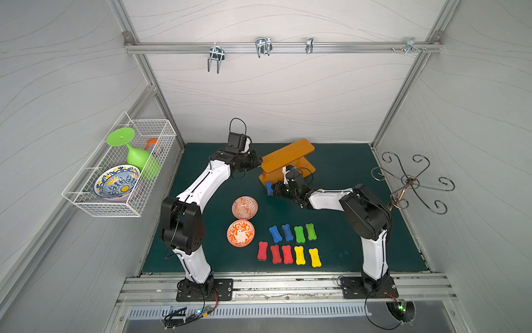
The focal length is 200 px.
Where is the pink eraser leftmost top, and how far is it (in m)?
(262, 254), 0.822 m
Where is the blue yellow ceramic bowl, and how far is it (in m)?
(118, 182), 0.640 m
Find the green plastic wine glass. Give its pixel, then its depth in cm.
(142, 161), 64.2 cm
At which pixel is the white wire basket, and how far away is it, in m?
(119, 180), 0.640 m
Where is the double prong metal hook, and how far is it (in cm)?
(218, 53), 79.8 cm
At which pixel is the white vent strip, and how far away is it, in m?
(340, 309), 0.720 m
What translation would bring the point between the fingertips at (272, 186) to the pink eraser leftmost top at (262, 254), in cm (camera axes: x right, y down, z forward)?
-4.1, 25.8, -16.4
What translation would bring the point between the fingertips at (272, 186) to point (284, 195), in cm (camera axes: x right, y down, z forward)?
5.2, 2.7, -10.7
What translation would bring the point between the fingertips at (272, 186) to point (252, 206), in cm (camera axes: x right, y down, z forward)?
-9.7, 9.0, -2.8
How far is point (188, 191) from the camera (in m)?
0.52
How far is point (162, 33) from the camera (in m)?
0.81
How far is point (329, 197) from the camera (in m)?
0.64
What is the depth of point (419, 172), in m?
0.70
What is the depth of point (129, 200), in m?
0.55
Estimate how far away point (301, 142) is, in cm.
105.5
